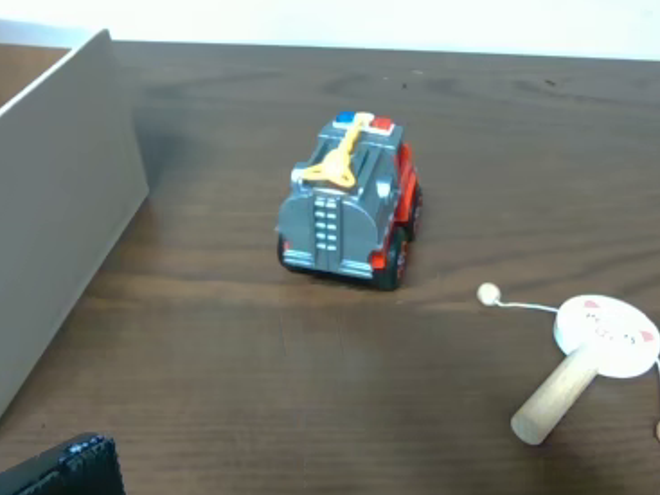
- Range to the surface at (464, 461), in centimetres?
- 22.5 centimetres or so.
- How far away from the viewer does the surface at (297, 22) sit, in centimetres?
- 56.2 centimetres from the camera.
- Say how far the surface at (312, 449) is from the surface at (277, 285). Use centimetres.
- approx 9.9 centimetres
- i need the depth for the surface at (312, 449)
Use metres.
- Depth: 0.232 metres.
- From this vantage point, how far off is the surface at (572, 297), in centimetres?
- Somewhere near 28.0 centimetres.
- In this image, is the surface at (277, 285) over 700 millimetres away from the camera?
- Nope.
